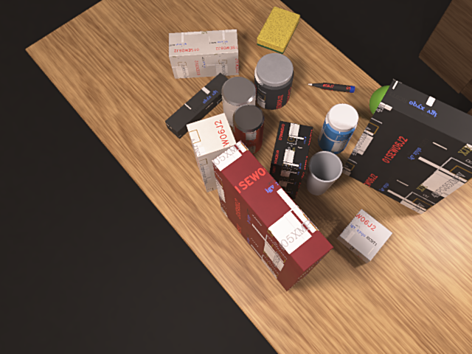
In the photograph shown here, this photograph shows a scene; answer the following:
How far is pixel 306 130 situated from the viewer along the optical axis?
2.618ft

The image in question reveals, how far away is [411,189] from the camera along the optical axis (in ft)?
2.775

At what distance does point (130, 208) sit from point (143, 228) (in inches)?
4.59

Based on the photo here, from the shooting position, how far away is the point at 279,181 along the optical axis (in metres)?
0.848

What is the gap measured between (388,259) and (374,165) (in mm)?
203

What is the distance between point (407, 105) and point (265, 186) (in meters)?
0.260

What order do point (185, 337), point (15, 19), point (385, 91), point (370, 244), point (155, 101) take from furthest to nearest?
1. point (15, 19)
2. point (185, 337)
3. point (155, 101)
4. point (385, 91)
5. point (370, 244)

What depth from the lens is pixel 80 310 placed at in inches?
68.32

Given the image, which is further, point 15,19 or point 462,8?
point 15,19

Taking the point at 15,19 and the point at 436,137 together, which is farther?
the point at 15,19

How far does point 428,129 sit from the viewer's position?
2.173 ft

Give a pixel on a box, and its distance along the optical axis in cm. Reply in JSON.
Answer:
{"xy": [197, 106], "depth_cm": 97.8}

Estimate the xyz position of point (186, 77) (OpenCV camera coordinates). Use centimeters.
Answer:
(-12.4, -24.7, 104.9)

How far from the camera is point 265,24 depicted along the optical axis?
42.15 inches

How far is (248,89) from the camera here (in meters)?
0.907

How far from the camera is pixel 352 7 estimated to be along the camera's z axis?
2.267 metres

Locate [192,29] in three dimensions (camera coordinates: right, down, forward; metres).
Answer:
(-0.115, -0.388, 1.105)

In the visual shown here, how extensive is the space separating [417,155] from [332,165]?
0.181 meters
